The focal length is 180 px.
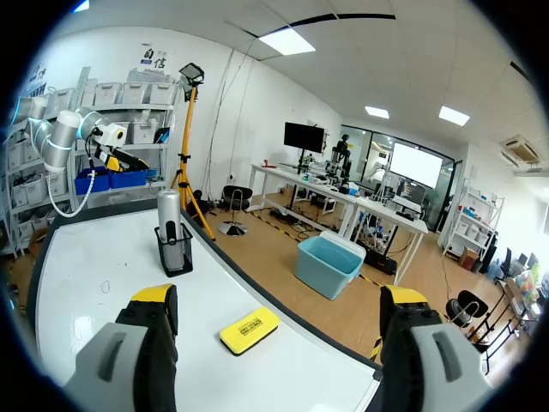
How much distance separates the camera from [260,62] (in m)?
2.442

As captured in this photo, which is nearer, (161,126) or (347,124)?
(161,126)

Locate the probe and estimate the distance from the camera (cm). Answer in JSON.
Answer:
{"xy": [169, 217], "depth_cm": 32.1}

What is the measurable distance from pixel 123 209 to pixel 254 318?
0.680 meters

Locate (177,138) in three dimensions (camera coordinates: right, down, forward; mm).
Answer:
(-1382, -972, 2041)

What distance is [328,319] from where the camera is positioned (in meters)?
1.156

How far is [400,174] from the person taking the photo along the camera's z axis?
5.533 feet

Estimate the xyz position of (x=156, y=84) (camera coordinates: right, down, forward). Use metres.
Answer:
(-1.189, -1.221, 1.129)

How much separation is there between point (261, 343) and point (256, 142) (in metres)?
3.271

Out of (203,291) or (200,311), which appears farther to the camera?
(203,291)

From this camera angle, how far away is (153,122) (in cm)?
132.5

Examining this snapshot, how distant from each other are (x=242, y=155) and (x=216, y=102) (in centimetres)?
105.9

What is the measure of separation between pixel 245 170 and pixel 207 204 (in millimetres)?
1319

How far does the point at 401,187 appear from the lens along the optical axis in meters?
1.720

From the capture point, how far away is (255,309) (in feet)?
1.078

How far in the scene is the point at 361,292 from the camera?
4.850ft

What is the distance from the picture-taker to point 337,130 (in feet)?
17.404

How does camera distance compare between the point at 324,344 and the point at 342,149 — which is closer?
the point at 324,344
